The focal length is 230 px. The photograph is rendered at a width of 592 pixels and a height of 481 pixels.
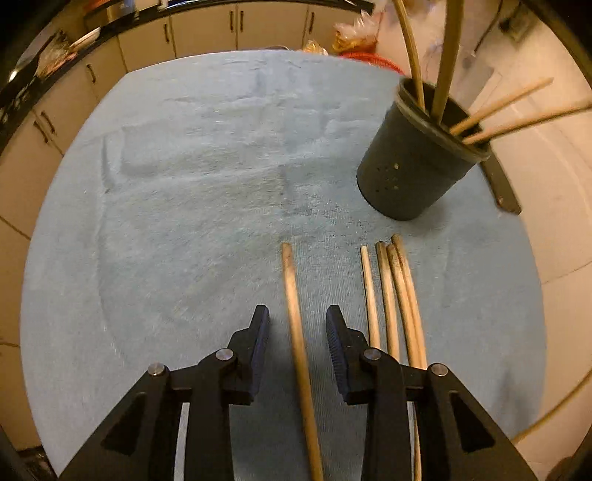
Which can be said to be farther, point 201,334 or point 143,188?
point 143,188

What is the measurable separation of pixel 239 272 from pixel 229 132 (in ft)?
0.46

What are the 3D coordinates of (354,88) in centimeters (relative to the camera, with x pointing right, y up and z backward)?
(8.5, 24.1, -25.8)

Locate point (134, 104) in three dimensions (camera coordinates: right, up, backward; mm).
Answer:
(-224, 208, -202)

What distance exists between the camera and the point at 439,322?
155mm

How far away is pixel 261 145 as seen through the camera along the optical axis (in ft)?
0.63

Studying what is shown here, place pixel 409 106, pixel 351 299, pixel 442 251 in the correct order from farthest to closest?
pixel 442 251, pixel 351 299, pixel 409 106

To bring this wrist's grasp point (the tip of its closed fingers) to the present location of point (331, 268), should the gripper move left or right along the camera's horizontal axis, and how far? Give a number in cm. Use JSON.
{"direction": "right", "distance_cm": 2.5}

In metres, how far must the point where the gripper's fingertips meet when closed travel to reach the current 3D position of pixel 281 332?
0.02

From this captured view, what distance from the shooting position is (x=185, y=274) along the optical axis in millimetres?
143

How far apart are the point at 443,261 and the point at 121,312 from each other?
0.27 metres

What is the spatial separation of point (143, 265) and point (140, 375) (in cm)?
8.0

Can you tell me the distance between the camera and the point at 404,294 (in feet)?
0.51

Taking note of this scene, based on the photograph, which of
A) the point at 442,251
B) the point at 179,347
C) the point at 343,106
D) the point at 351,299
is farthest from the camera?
the point at 343,106

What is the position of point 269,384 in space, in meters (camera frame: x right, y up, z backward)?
(-0.017, -0.083, -0.126)

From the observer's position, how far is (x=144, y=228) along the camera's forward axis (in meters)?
0.15

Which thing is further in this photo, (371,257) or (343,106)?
(343,106)

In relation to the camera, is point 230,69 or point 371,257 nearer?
point 371,257

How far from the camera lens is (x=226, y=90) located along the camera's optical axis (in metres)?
0.22

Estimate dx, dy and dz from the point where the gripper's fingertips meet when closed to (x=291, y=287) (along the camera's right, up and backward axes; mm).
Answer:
(-2, 13, -18)

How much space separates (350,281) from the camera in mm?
157

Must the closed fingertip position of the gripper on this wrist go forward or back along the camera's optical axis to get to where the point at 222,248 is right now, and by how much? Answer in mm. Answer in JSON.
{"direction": "forward", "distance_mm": 22}

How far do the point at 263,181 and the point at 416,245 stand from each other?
0.14m

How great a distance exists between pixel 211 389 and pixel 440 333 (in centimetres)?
17.3

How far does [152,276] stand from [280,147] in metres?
0.15

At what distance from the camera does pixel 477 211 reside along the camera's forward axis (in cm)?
20.9

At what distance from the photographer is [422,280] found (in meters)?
0.17
